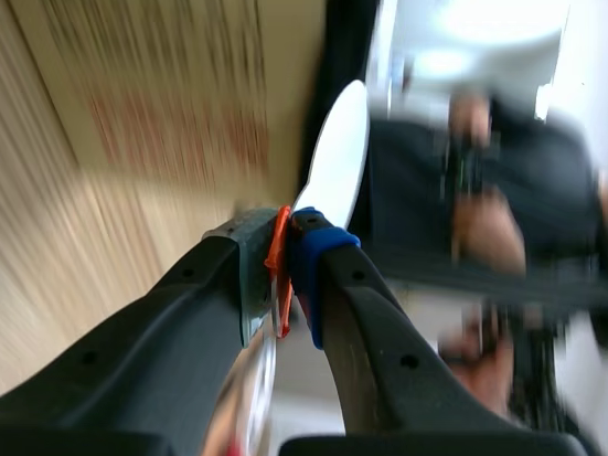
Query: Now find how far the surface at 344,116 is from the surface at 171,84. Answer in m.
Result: ~0.059 m
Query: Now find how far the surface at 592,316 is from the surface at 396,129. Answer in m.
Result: ~0.546 m
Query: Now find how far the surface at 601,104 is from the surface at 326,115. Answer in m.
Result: ~2.716 m
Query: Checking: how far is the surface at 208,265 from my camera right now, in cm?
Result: ~8.5 cm
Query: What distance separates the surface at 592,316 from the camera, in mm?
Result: ~777 mm
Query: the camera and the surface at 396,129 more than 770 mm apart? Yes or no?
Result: Yes
